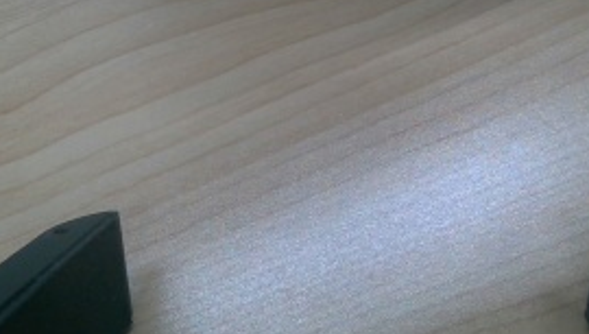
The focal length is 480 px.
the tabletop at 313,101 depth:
6 inches
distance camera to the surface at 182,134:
6 inches
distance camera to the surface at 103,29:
7 inches
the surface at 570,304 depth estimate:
5 inches
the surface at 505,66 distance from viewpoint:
6 inches
